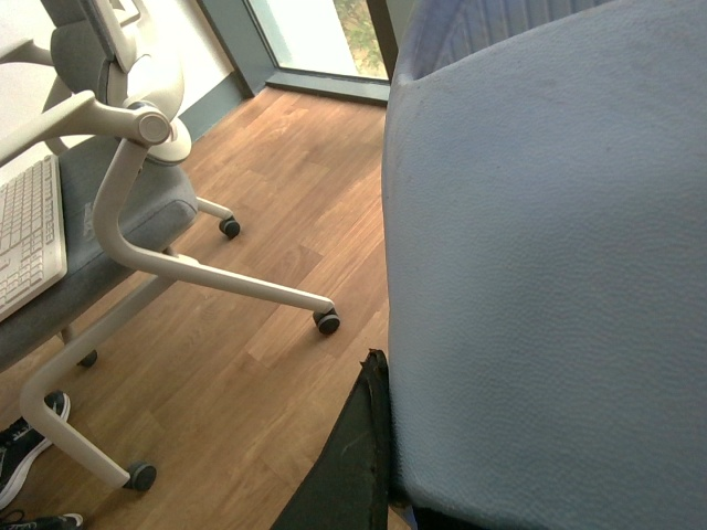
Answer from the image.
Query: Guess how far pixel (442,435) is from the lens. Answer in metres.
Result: 0.069 metres
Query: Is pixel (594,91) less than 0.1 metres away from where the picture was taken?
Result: Yep
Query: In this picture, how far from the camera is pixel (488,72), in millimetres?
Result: 73 millimetres
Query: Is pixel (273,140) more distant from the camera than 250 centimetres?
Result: Nope
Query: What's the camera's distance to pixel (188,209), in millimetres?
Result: 640 millimetres
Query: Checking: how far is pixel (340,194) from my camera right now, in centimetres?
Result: 113.7 centimetres
